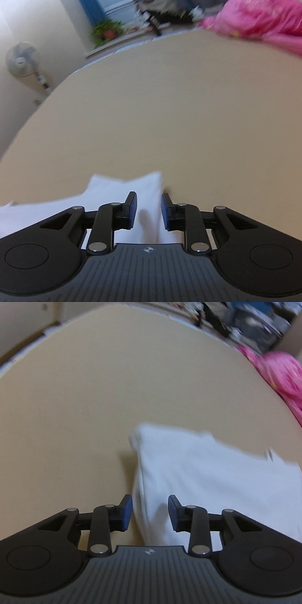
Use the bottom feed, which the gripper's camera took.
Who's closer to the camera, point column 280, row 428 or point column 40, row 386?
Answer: Point column 40, row 386
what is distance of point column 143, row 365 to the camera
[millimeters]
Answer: ~451 millimeters
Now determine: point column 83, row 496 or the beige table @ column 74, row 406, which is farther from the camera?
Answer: The beige table @ column 74, row 406
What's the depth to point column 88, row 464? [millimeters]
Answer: ~244 millimeters
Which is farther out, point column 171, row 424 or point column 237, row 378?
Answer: Point column 237, row 378
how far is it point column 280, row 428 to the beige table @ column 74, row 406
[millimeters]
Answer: ~771 millimeters
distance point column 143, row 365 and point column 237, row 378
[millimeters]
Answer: ~504 millimeters
